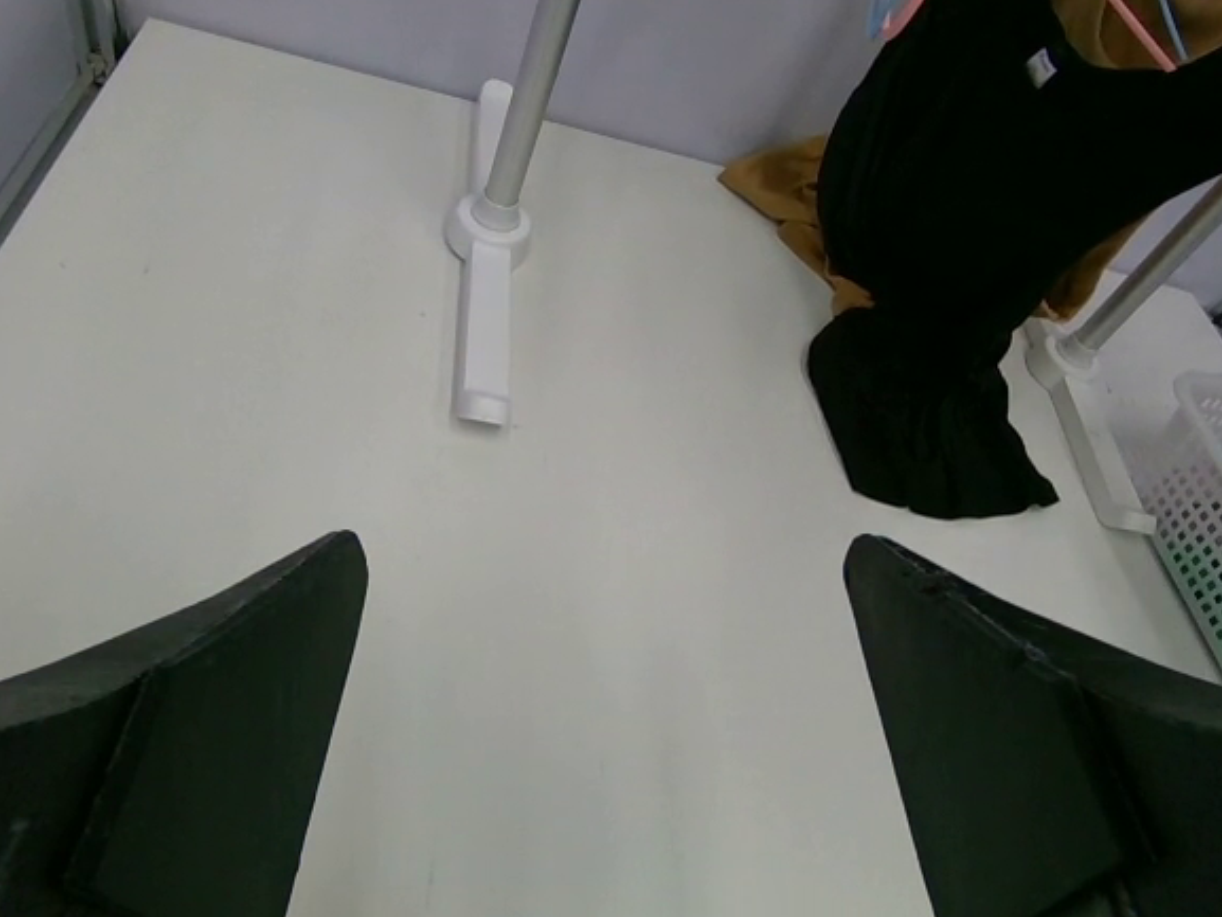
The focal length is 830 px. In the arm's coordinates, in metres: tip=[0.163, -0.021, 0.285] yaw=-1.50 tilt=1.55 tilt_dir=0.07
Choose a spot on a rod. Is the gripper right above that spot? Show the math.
Rod: pixel (532, 94)
Spot straight below the gripper: (425, 884)
Offset right in the picture ≈ -0.017 m, ignoring height (the point only appears right of the landing spot because of the viewpoint)
Offset up in the picture ≈ 0.422 m
Picture right, in the arm's axes = (cos(yaw), sin(yaw)) = (cos(-1.50), sin(-1.50)) = (0.071, -0.997)
Picture up, in the arm's axes = (-sin(yaw), cos(yaw)) = (0.997, 0.071)
Move = offset right × picture right + offset up × picture up = -0.017 × (0.071, -0.997) + 0.422 × (0.997, 0.071) = (0.420, 0.047) m
New position = tip + move = (0.163, -0.021) + (0.420, 0.047) = (0.583, 0.026) m
Length of the move = √(0.420² + 0.047²) = 0.423 m
Lined up (within 0.02 m)? 0.423 ≥ 0.02, so no
